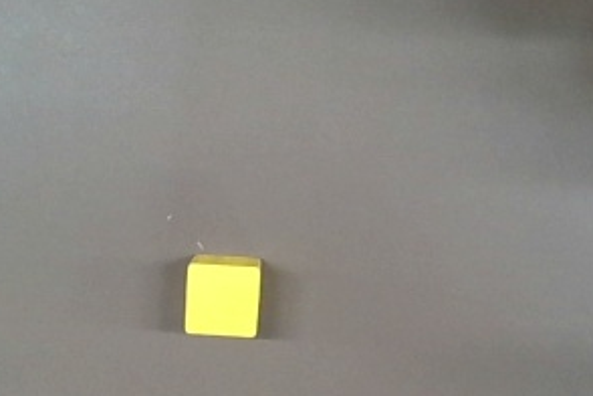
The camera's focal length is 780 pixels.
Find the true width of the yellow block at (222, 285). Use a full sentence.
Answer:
The breadth of the yellow block at (222, 285) is about 1.9 inches.
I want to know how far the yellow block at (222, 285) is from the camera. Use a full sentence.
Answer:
Seen from the camera, the yellow block at (222, 285) lies at a depth of 20.9 inches.
